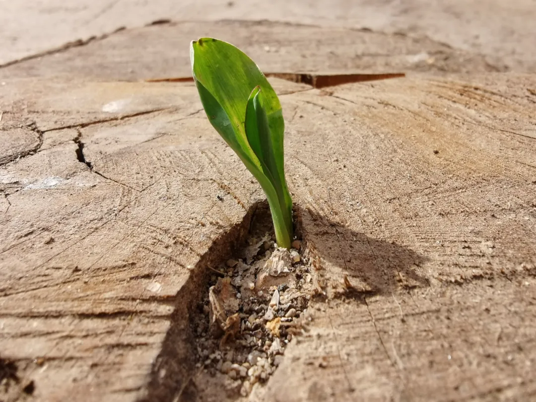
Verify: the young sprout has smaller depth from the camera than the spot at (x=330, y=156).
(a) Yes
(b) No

a

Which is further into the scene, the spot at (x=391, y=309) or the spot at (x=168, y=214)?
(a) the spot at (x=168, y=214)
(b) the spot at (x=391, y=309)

a

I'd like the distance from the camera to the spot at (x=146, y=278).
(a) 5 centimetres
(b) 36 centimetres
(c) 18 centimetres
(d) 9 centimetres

c

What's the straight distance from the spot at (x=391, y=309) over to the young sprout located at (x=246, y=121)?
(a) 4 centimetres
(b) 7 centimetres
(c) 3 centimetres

b

